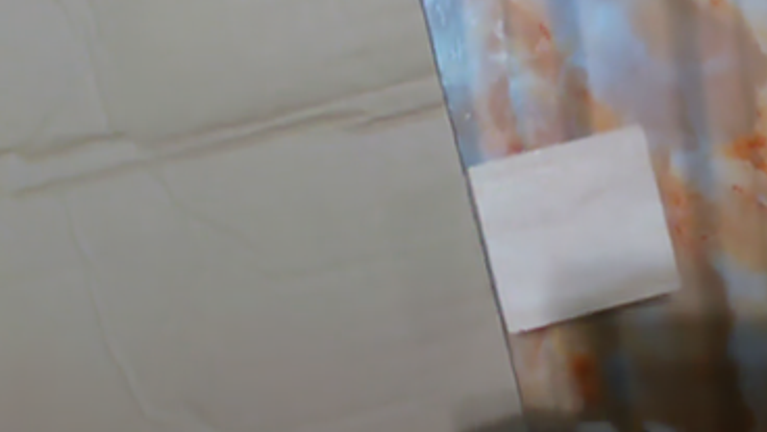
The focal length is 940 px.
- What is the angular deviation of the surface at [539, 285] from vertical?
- 88 degrees
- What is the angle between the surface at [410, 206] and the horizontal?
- 1 degree
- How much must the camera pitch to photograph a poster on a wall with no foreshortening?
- 85 degrees
